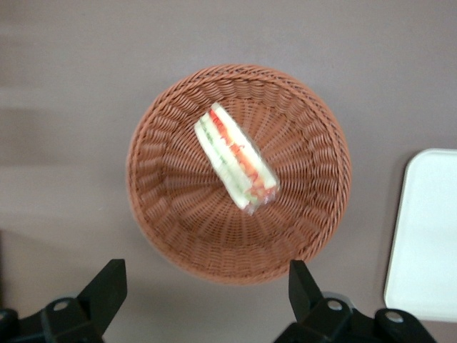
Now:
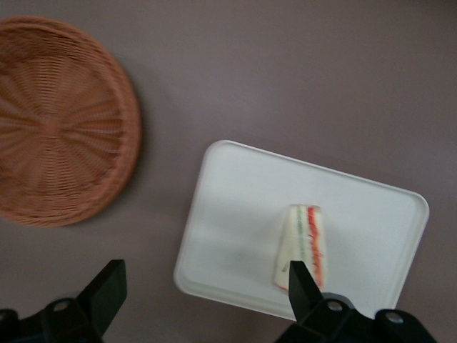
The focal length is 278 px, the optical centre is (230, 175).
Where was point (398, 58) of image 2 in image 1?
out of view
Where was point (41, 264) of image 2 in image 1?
[239, 313]
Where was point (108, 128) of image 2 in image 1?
[297, 165]
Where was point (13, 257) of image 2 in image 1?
[211, 311]
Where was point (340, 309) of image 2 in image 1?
on the gripper
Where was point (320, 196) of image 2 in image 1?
out of view
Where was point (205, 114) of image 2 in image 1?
[396, 125]
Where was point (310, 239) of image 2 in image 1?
out of view
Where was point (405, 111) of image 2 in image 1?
out of view
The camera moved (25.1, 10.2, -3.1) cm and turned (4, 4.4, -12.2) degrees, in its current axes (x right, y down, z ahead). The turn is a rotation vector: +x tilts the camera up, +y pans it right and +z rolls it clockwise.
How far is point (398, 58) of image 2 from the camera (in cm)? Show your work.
In image 1: out of view, so can't triangulate
Estimated depth ≈ 43.1 cm
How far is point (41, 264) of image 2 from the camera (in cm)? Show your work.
In image 1: (239, 313)
Lens distortion: small
Without the rotation = (239, 313) rotated by (-4, -4.4, 12.2) degrees = (185, 335)
Disparity in x = 185 - 41 = 144 px
Pixels from centre = 185 - 230 = -45 px
Depth = (focal length * move right - pixels from centre * move ahead) / disparity = (278 * 25.1 - (-45) * (-3.1)) / 144 = (6977.8 - 139.5) / 144 = 6838.3 / 144 = 47.5 cm
